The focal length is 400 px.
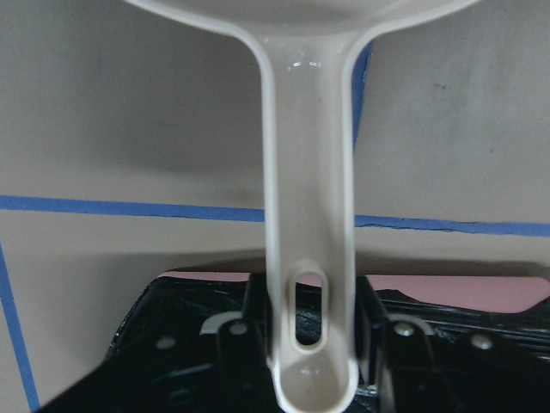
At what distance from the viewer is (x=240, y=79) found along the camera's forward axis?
0.773 ft

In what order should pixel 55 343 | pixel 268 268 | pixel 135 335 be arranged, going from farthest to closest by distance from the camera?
pixel 55 343
pixel 135 335
pixel 268 268

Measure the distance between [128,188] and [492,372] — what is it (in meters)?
0.224

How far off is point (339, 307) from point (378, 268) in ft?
0.472

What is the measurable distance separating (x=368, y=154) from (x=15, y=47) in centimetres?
21.6

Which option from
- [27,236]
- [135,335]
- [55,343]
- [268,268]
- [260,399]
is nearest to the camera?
[260,399]

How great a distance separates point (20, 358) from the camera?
294 millimetres

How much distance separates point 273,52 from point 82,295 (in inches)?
8.68

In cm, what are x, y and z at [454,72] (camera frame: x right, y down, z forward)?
(10.7, -8.1, 24.1)

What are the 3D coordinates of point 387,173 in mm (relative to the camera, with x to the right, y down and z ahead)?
(71, -21, 260)

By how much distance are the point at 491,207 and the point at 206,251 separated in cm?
19.7

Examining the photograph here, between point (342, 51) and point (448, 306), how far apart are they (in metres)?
0.159

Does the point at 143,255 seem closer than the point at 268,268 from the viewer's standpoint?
No

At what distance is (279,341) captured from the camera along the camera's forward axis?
0.145m

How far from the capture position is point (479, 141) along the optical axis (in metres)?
0.256

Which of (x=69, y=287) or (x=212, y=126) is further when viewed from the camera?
(x=69, y=287)

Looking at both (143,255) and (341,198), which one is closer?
(341,198)

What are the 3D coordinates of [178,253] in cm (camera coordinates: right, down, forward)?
(-6.8, 3.2, 27.1)

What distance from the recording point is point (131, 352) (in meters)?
0.097

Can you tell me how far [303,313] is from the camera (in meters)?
0.168

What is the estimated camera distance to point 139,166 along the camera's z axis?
25.0 cm

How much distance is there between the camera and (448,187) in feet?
0.869

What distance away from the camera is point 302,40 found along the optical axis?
154mm
